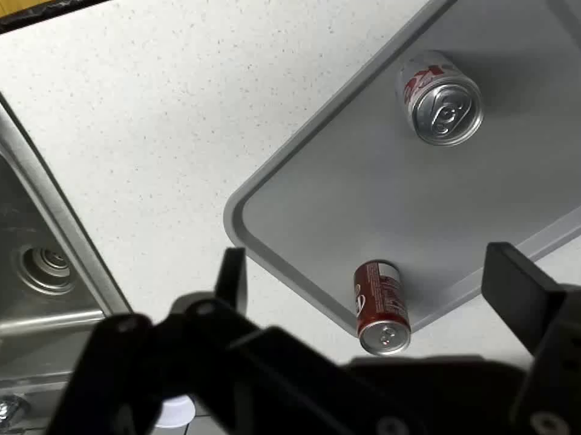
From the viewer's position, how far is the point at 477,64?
42.1 centimetres

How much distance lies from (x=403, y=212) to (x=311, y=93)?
0.17 metres

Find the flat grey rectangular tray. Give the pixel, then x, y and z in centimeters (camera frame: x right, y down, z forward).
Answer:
(405,200), at (12.9, -1.9, 50.0)

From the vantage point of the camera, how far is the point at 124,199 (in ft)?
1.76

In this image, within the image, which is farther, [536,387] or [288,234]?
[288,234]

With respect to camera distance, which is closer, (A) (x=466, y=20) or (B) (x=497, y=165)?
(A) (x=466, y=20)

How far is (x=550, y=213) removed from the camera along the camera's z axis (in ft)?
1.62

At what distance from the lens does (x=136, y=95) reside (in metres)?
0.47

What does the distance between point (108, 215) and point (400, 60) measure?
38.4 cm

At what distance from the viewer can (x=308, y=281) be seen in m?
0.57

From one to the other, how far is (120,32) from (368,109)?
0.26 metres

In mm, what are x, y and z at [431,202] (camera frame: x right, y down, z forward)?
(158, -17, 499)

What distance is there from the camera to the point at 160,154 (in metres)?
0.50

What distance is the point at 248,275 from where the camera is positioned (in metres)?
0.57

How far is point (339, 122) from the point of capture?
0.46 metres

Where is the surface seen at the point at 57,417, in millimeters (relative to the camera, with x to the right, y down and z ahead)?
(-43, 37, 81)

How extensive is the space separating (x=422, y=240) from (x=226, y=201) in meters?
0.24
